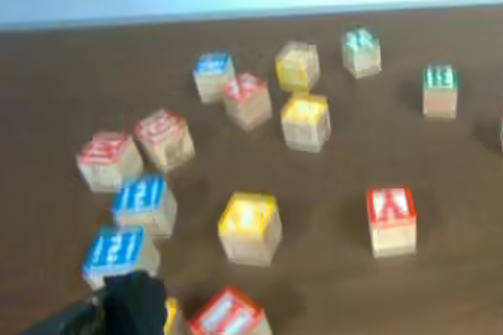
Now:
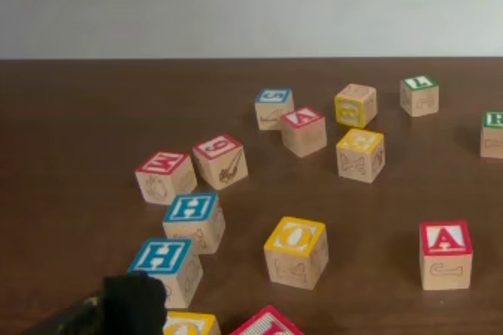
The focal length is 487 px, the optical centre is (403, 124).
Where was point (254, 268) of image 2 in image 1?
[210, 248]
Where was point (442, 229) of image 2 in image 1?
[387, 196]
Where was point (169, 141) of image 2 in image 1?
[105, 115]
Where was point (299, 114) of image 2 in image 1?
[240, 87]
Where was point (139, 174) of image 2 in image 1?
[82, 166]
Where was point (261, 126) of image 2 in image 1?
[203, 99]
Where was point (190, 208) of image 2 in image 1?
[139, 199]
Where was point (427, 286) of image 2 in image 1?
[377, 250]
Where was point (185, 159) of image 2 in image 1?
[128, 141]
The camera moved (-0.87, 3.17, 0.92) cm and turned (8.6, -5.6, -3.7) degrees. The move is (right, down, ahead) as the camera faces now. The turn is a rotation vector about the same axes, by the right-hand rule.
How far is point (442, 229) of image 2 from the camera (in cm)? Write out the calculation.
Match in image 1: (387, 196)
Lens distortion: small
Without the rotation = (387, 196) rotated by (-8.6, 5.6, 3.7) degrees = (428, 273)
Parallax in y = 273 - 229 = 44 px
Pixels from centre = 273 - 124 = 149 px
Depth = (focal length * move down - pixels from centre * move ahead) / parallax = (487 * 3.17 - 149 * 0.92) / 44 = (1543.79 - 137.08) / 44 = 1406.71 / 44 = 32.0 cm
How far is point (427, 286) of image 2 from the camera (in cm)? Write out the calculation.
Match in image 1: (377, 250)
Lens distortion: small
Without the rotation = (377, 250) rotated by (-8.6, 5.6, 3.7) degrees = (414, 331)
Parallax in y = 331 - 286 = 45 px
Pixels from centre = 331 - 124 = 207 px
Depth = (focal length * move down - pixels from centre * move ahead) / parallax = (487 * 3.17 - 207 * 0.92) / 45 = (1543.79 - 190.44) / 45 = 1353.35 / 45 = 30.1 cm
